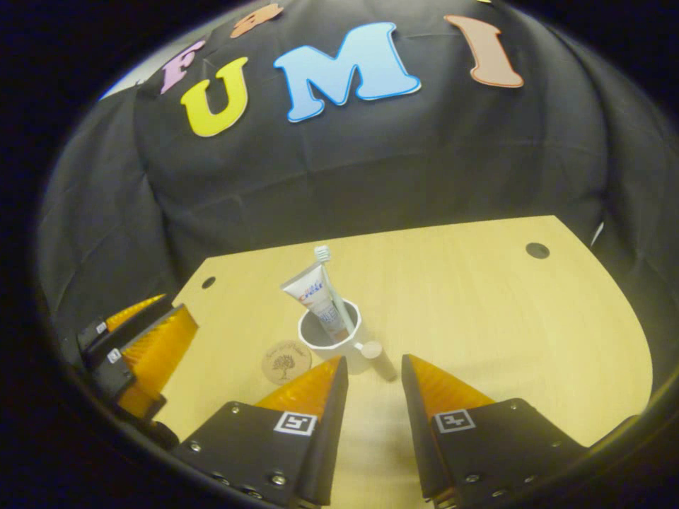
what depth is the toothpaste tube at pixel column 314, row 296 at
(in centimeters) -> 23.8 centimeters
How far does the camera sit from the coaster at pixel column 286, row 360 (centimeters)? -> 32.8 centimeters
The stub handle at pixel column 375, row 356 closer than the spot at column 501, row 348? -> Yes
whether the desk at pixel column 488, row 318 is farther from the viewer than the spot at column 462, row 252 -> No
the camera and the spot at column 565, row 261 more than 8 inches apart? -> Yes
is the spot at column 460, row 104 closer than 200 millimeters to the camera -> No
